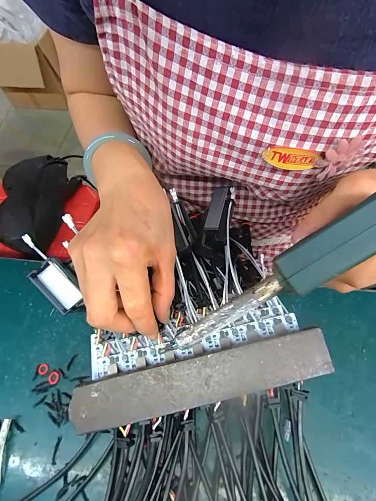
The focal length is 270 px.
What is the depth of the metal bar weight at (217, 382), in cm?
20.6
